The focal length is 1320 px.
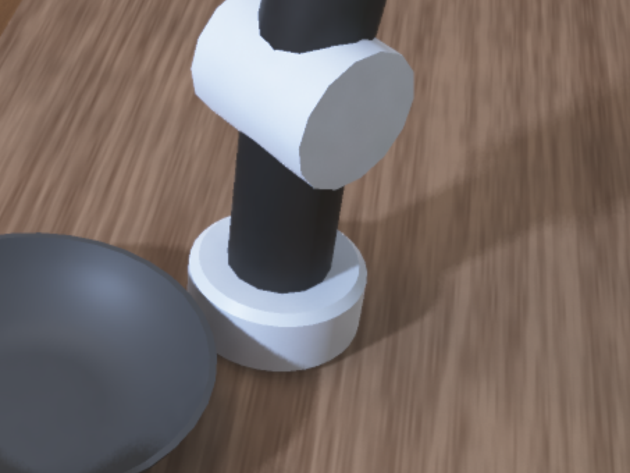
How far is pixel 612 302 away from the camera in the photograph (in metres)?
0.650

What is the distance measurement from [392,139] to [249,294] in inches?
3.66

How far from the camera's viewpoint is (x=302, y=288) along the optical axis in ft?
1.887

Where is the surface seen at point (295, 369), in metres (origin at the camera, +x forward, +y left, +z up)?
(0.582, 0.009, -0.058)

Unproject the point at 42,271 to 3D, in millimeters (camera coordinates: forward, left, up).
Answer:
(585, 122, -16)

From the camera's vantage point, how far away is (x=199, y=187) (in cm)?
68.3

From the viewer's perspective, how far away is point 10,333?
576 mm

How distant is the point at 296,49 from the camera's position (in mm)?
502

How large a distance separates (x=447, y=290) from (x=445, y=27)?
0.824ft

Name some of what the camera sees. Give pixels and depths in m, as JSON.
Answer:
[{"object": "bowl", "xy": [24, 369], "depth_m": 0.563}]

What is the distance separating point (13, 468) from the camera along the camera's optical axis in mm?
520

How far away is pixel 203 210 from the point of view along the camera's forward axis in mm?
669

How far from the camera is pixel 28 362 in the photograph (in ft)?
1.858

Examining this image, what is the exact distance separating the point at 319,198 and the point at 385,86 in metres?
0.057
